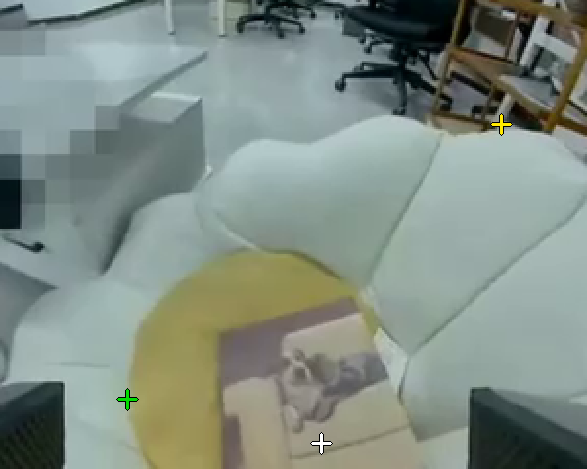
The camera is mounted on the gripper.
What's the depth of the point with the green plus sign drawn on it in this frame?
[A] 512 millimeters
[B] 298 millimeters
B
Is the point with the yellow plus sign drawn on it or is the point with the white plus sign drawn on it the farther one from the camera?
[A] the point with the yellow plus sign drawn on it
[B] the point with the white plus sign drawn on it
A
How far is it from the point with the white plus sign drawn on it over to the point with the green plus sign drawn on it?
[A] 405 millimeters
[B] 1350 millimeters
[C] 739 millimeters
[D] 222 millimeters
D
